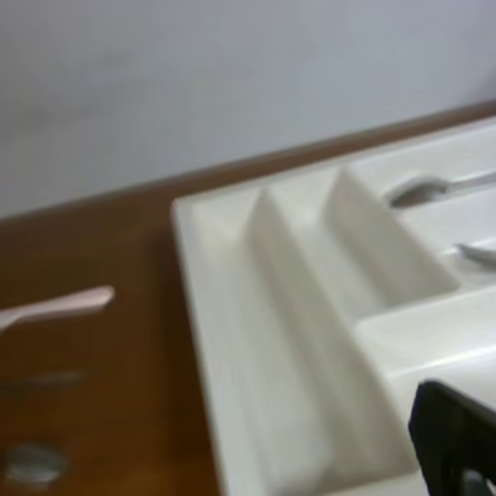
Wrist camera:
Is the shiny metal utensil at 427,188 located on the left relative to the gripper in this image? no
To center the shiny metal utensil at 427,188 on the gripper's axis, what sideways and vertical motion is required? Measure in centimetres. It's 22.9 cm right and 7.3 cm down.
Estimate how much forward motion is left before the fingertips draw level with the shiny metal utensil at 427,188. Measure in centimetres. 36.8 cm in the pointing direction.
